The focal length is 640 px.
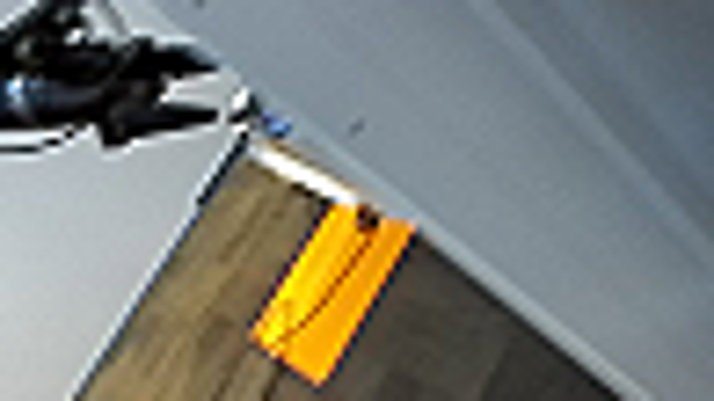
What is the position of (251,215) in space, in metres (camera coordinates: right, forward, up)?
(-0.503, 3.125, -0.071)

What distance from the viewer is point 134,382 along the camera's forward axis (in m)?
2.956

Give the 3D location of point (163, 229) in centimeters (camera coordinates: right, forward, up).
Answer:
(-68.4, 233.1, -10.5)

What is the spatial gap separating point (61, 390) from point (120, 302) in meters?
0.357

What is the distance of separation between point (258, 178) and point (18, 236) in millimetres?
1305

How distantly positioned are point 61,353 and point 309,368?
0.927 m

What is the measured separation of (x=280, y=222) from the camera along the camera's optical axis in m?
2.831

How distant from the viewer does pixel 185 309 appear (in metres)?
3.014

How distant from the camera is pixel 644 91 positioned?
93.4cm

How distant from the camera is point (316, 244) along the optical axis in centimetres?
244.0

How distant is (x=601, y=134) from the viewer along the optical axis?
0.884m

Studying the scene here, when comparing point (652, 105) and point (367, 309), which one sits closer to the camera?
point (652, 105)

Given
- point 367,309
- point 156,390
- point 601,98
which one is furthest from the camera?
point 156,390

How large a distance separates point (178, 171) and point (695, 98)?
1.770 m

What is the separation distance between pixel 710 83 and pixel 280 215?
2103 mm

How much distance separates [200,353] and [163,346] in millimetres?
404

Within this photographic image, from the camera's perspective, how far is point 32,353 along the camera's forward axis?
2.261m

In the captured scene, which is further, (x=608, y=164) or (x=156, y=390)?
(x=156, y=390)

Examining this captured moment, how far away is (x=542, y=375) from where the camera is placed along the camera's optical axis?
53.44 inches

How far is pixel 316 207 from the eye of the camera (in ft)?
8.688

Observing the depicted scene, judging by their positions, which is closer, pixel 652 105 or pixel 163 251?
pixel 652 105

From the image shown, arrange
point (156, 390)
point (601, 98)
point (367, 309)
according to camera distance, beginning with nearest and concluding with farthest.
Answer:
point (601, 98)
point (367, 309)
point (156, 390)

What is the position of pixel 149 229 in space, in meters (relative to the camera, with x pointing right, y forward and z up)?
(-0.729, 2.313, -0.104)
